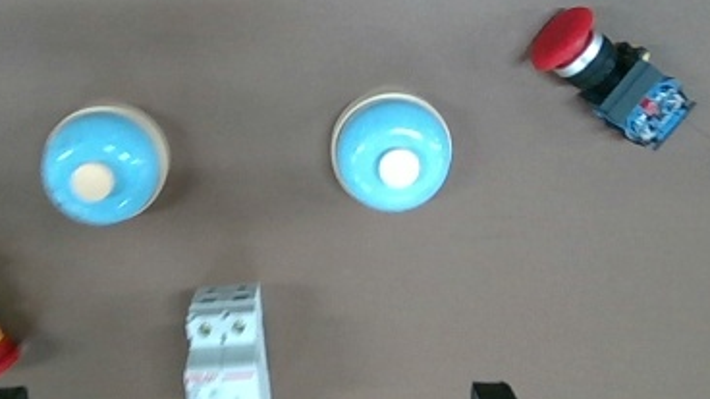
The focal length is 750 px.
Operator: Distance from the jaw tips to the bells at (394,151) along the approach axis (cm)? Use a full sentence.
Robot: In the pointing direction, the distance still to close between the jaws and the bells at (394,151) is 20.8 cm.
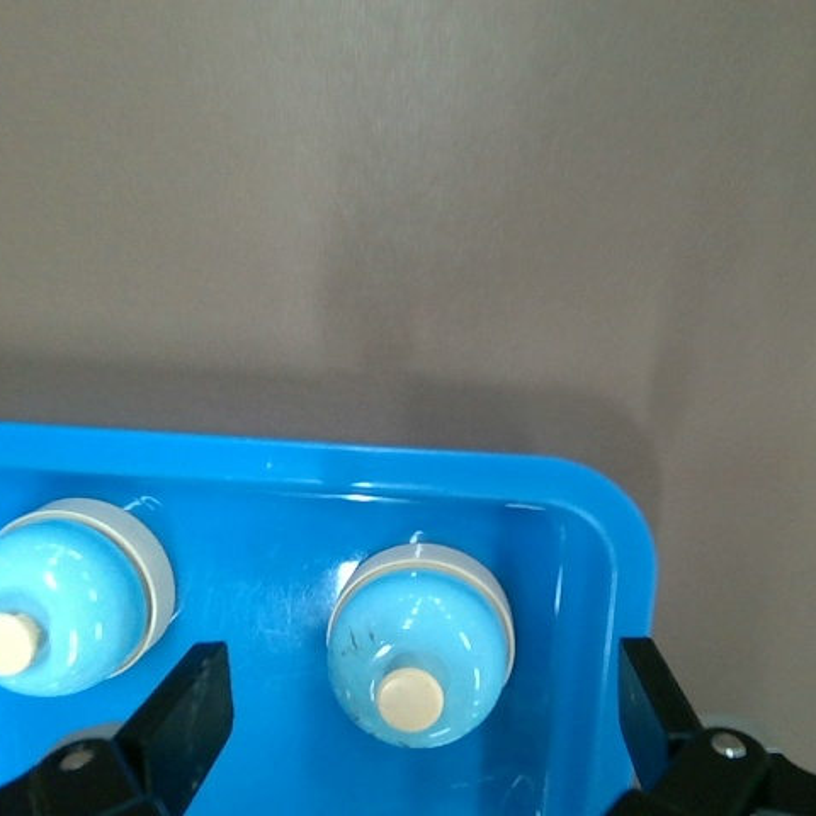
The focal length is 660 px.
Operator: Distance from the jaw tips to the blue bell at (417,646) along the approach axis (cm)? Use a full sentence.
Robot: In the pointing direction, the distance still to close between the jaws and the blue bell at (417,646) is 2.5 cm.
